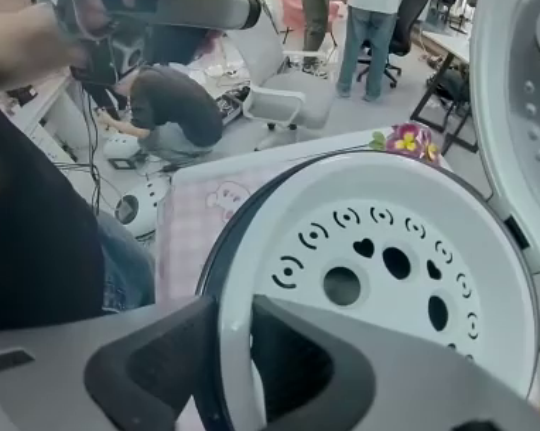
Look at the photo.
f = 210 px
[request] Out of the surface at x=342, y=28 and the surface at x=431, y=216, which one is the farther away?
[reply] the surface at x=342, y=28
[request] Distance between the surface at x=215, y=88 and the surface at x=229, y=16 please
Round it.
[reply] 252 centimeters
[request] Which one's further back, the surface at x=215, y=88 or the surface at x=337, y=126?
[reply] the surface at x=215, y=88
[request] Can you tell how far the surface at x=229, y=16 is from the camera? Round it.
[reply] 10 centimeters
